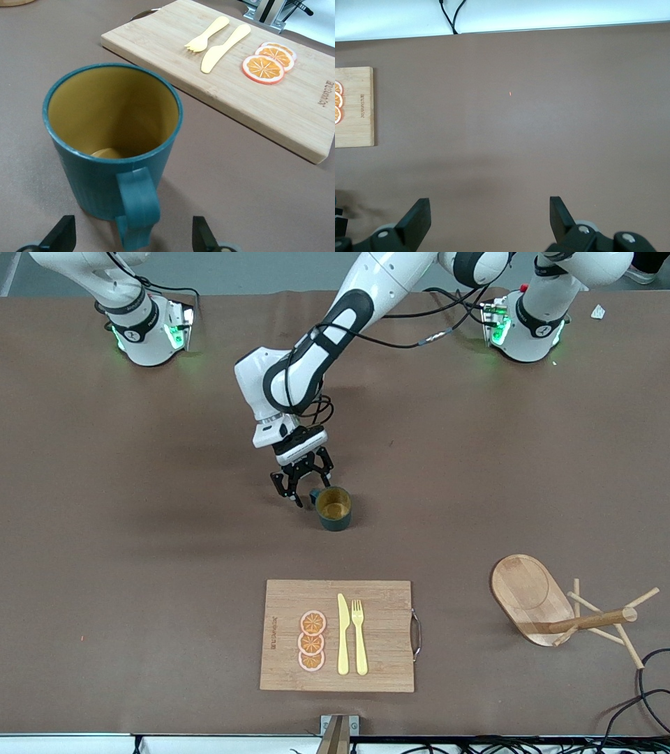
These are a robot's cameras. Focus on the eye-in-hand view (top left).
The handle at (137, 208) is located 6 cm from the end effector's fingertips.
